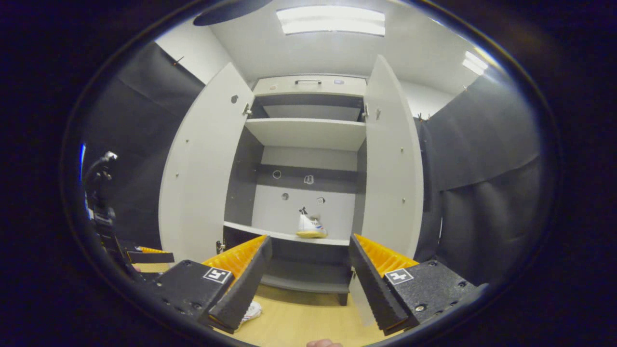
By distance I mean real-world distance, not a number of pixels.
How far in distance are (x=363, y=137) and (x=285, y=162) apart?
1.329 feet

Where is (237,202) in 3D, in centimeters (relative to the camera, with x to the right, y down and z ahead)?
(-29.1, 11.6, 56.9)

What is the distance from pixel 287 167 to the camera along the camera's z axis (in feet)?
2.511

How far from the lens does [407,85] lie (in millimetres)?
1242

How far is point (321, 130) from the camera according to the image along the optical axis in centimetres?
58.0

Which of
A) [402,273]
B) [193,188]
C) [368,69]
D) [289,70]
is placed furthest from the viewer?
[289,70]

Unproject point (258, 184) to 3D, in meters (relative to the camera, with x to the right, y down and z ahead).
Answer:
(-0.258, 0.043, 0.757)

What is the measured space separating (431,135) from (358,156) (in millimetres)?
890

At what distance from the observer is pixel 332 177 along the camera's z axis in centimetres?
72.7

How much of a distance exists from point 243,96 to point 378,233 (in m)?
0.667

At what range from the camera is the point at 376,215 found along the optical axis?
325mm

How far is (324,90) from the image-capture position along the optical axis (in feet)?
1.740

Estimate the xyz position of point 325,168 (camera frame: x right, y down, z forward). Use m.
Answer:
(0.076, -0.043, 0.742)

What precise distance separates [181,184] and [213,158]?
15.0cm

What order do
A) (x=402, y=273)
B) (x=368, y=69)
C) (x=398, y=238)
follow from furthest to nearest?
(x=368, y=69), (x=398, y=238), (x=402, y=273)

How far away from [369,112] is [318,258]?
683 mm

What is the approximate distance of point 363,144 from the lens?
61.8cm

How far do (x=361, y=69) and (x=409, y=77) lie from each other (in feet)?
2.257

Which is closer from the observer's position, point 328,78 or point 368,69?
point 328,78

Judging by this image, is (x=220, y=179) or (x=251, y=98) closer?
(x=220, y=179)

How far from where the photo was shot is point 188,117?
26.1 centimetres

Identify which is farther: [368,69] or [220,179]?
[368,69]

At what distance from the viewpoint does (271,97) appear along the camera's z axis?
58.3 centimetres
